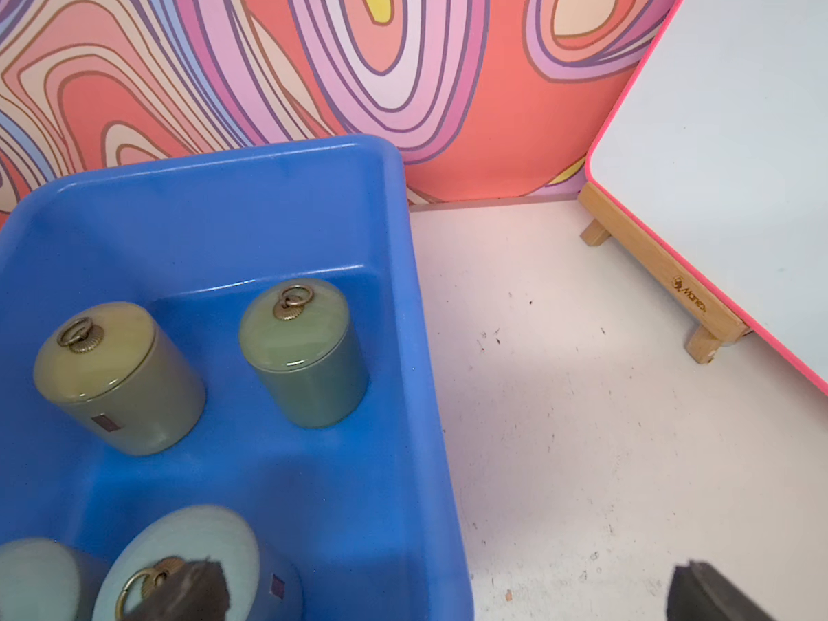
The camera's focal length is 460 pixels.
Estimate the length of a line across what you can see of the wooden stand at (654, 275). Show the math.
Actual span ≈ 18.6 cm
Opposite edges: (579, 200), (723, 344)
Span in pixels = √((723 - 579)² + (344 - 200)²) = 204 px
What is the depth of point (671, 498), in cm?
33.6
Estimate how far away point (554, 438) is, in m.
0.366
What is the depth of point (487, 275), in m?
0.475
